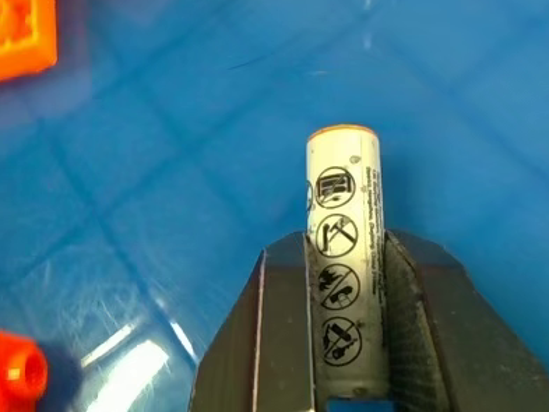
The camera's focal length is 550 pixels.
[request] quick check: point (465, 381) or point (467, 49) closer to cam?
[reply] point (465, 381)
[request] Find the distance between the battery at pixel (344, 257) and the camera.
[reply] 0.093 m
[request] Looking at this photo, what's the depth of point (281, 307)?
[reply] 0.073 m
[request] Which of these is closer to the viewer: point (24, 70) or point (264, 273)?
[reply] point (264, 273)
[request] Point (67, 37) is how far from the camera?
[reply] 0.144 m
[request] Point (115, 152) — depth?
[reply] 0.129 m
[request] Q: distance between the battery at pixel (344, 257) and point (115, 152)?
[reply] 0.065 m
